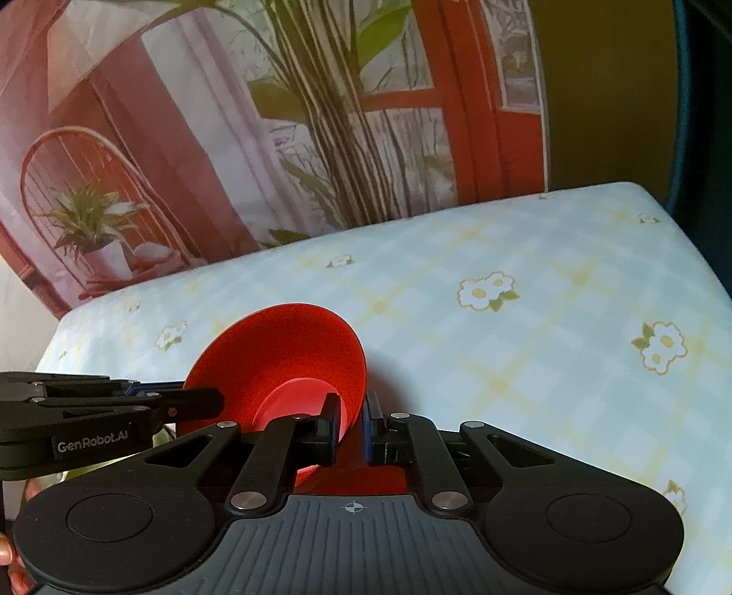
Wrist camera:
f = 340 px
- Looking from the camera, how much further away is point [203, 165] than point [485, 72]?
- About 0.135 meters
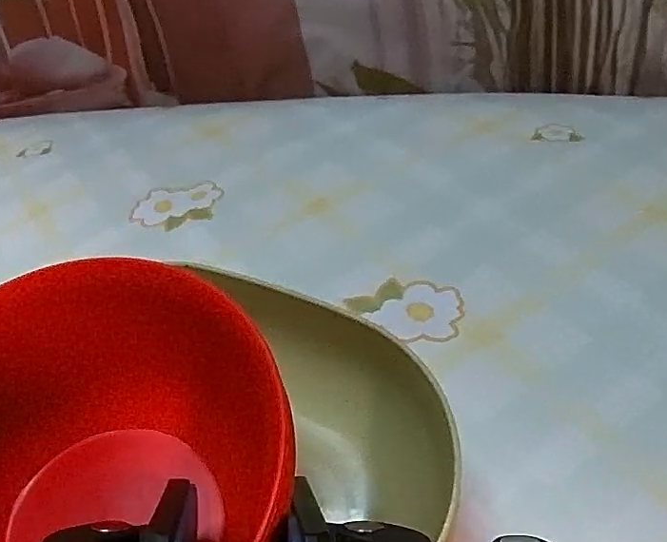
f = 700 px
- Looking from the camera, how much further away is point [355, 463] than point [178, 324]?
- About 0.028 meters
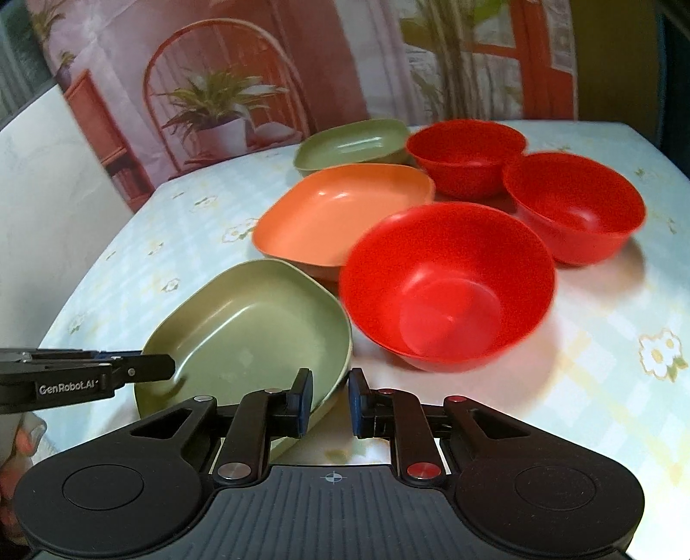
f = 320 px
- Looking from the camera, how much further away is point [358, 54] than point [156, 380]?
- About 0.258 meters
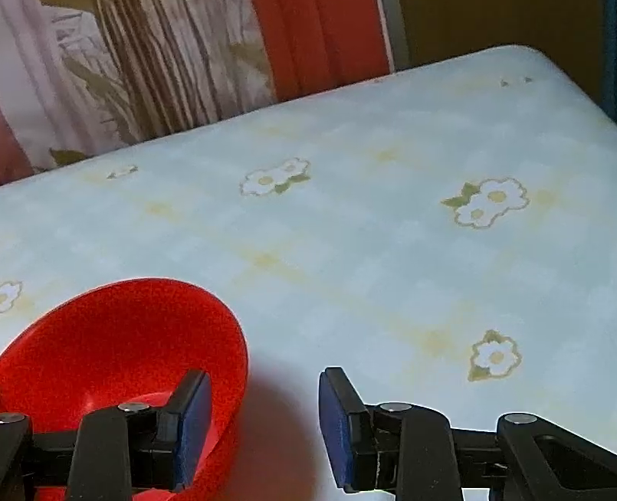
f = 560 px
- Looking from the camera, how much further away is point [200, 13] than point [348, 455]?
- About 0.352 meters
